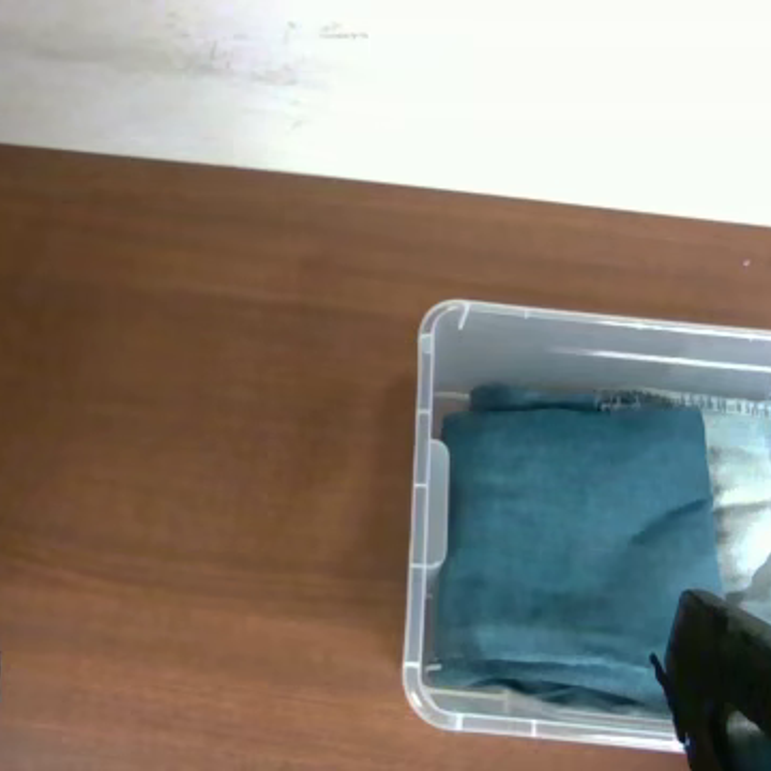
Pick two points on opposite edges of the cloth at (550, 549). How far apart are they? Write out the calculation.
Actual span ≈ 18.3 cm
Endpoints: (449, 544), (716, 558)
Span in pixels = √((716 - 449)² + (558 - 544)²) = 267 px
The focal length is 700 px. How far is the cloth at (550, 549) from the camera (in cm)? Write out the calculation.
Distance = focal length × actual span / span in pixels = 700 × 18.3 / 267 = 48.0 cm
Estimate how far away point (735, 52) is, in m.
0.519
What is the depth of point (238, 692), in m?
0.515
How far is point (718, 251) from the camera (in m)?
0.681
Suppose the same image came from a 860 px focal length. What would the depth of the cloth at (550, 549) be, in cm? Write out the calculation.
Distance = focal length × actual span / span in pixels = 860 × 18.3 / 267 = 58.9 cm
